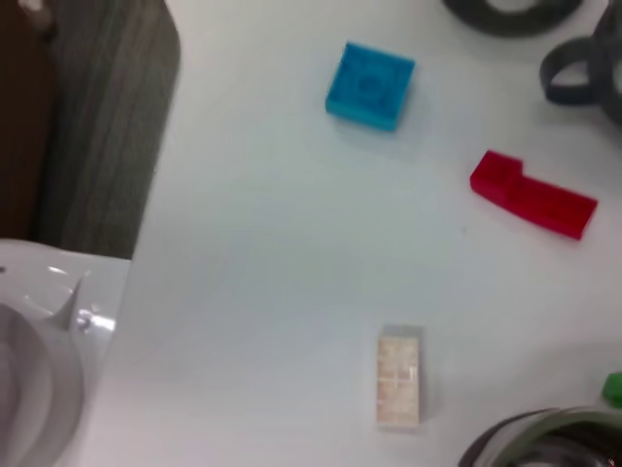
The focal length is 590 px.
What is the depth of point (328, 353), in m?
0.24
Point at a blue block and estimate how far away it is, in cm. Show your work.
Pixel: (370, 85)
Opposite edges: (359, 121), (379, 51)
Span in the image = sqrt((379 - 359)**2 + (121 - 51)**2) = 73 px
Actual span ~ 3.5 cm
Distance from the camera = focal length * actual span / span in the image = 590 * 3.5 / 73 = 28.3 cm
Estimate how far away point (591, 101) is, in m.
0.26
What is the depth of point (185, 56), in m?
0.29
